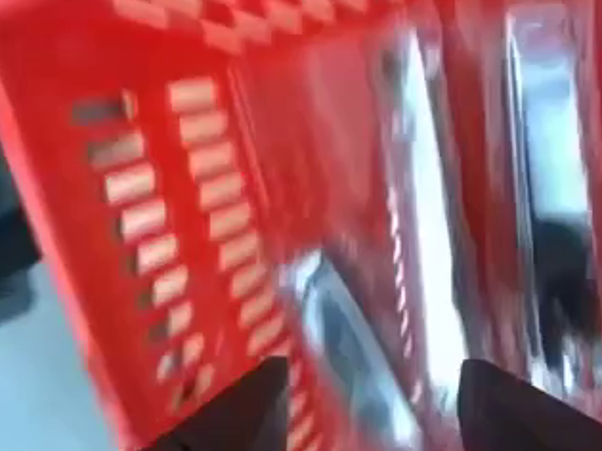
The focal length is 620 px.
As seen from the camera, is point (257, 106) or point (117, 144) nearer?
point (117, 144)

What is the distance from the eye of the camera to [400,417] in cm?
14.4

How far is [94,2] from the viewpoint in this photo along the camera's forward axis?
10.1 cm

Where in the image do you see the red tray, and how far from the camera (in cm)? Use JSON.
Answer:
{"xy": [106, 178], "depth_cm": 11.6}

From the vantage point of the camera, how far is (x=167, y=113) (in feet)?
0.418

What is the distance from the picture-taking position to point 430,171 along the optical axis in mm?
131

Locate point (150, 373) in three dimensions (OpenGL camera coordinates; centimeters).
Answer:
(-2.9, -2.9, -11.9)

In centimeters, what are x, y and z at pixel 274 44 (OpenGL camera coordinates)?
(-0.5, 3.8, -13.5)

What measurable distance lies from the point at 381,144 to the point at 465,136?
0.059 ft

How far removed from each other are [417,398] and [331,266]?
1.44 inches

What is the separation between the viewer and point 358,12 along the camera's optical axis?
125mm

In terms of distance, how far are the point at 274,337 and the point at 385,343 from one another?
26mm

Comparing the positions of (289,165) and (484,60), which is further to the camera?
(289,165)

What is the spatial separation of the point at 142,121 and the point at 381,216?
2.10 inches

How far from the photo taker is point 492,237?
12.8 cm

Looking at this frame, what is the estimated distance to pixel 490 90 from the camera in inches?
4.84

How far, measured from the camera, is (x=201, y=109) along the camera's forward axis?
5.33 inches
